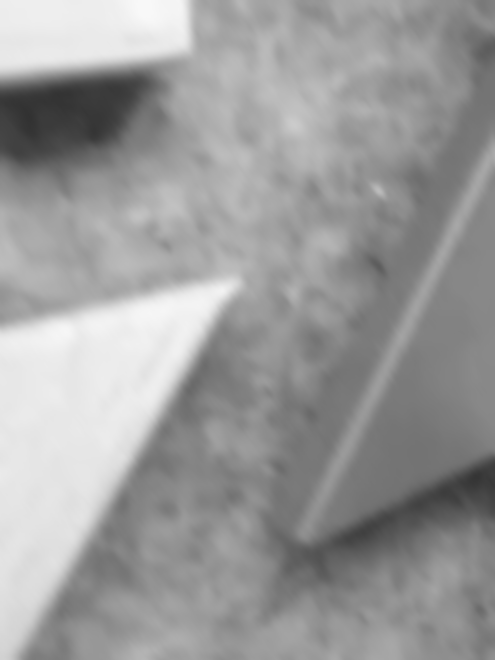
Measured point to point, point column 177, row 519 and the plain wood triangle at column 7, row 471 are 2.1 cm apart.
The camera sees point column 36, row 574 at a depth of 7.9 cm.
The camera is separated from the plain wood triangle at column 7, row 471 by 7.8 cm.
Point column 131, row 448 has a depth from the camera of 8.2 cm.
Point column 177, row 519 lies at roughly 9.3 cm from the camera.
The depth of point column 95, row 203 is 8.8 cm.
